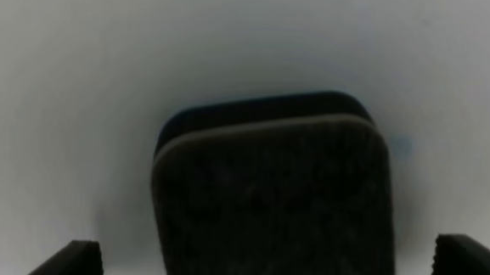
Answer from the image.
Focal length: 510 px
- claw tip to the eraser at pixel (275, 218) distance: 1.8 cm
